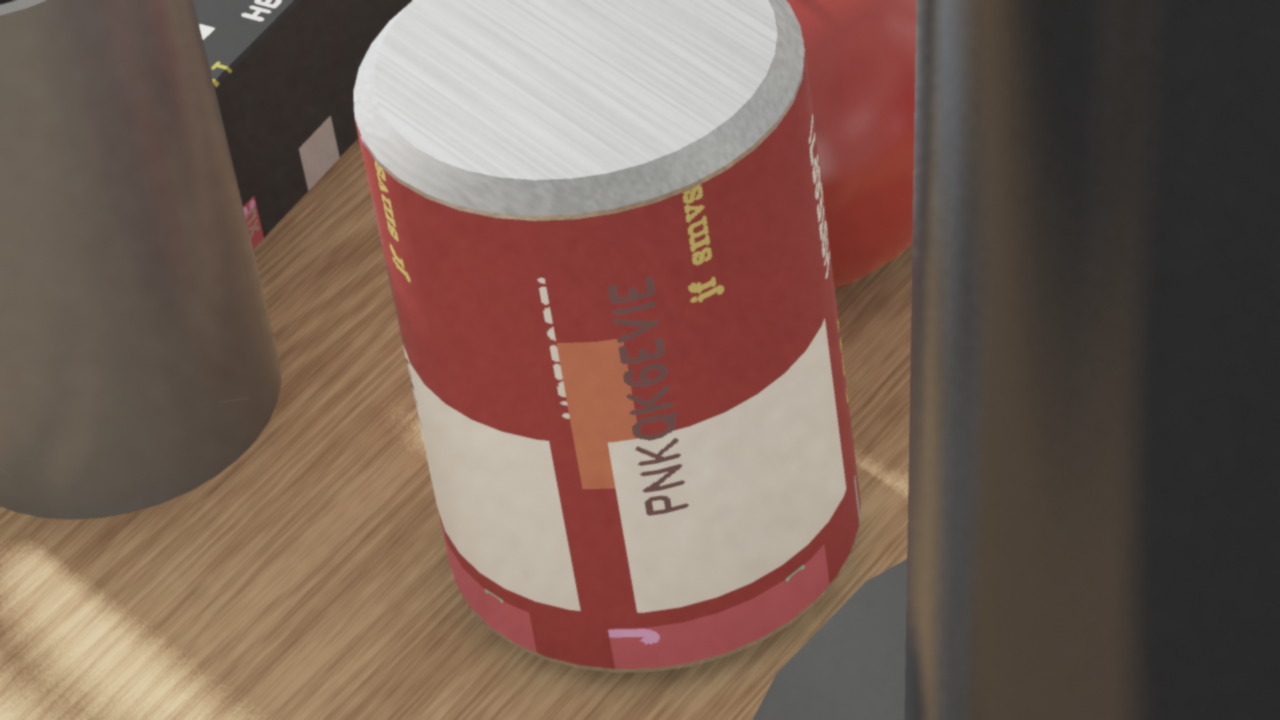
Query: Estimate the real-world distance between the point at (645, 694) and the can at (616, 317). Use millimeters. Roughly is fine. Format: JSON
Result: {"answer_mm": 84}
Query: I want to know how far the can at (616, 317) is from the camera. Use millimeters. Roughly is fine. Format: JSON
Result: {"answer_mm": 676}
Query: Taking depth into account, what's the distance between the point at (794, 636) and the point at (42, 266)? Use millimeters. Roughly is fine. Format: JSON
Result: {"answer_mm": 147}
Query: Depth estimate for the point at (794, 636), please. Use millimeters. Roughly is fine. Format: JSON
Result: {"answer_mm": 736}
